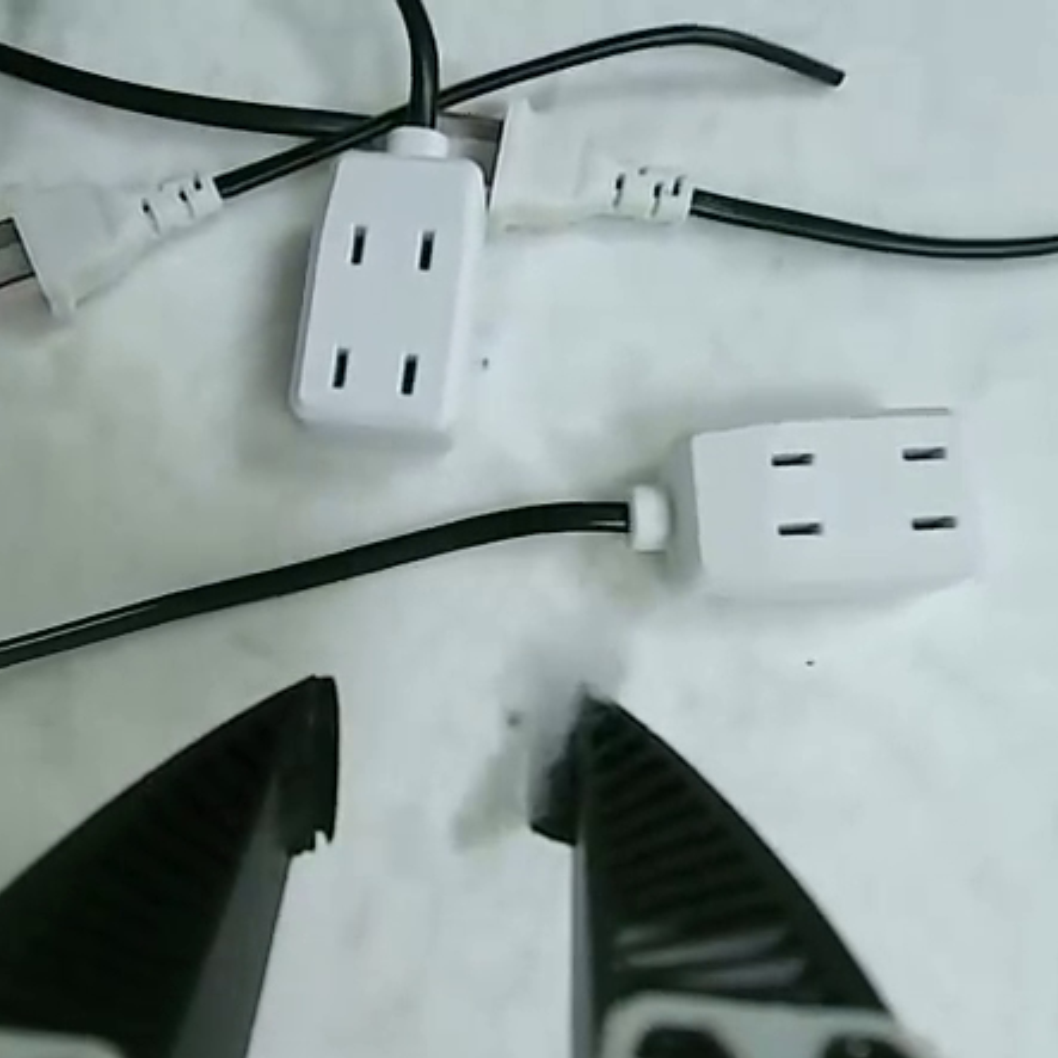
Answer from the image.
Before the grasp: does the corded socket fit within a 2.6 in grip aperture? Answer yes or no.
Yes.
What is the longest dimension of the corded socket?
2.1 in.
